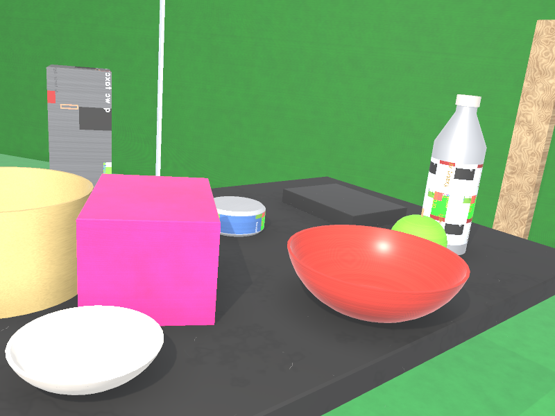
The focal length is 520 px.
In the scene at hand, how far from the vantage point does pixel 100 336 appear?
413mm

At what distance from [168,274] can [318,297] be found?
0.14 meters

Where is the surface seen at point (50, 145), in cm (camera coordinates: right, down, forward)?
(-26.6, -7.4, 60.6)

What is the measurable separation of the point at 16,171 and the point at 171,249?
0.802ft

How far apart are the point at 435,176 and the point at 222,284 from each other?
0.33 metres

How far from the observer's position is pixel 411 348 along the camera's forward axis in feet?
1.51

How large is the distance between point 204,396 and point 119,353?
0.08 m

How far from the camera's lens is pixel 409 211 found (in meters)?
0.90

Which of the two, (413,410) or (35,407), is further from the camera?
(413,410)

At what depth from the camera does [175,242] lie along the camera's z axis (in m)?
0.43

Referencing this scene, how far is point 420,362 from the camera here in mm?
480

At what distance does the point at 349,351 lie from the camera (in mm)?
439

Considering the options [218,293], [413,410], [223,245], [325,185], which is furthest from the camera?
[413,410]

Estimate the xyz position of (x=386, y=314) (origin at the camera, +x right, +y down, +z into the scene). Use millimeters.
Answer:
(95, 93, 453)

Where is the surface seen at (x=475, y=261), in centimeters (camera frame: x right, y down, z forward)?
(26.3, 7.0, 68.4)

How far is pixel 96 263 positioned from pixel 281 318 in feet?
0.57

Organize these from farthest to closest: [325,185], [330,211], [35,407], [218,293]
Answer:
[325,185], [330,211], [218,293], [35,407]

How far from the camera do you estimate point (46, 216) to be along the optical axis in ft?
1.44

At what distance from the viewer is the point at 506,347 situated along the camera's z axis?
1.90 meters

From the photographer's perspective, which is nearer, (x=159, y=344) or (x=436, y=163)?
(x=159, y=344)

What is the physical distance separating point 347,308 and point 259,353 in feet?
0.30

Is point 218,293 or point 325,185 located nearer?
point 218,293

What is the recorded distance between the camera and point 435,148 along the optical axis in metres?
0.69
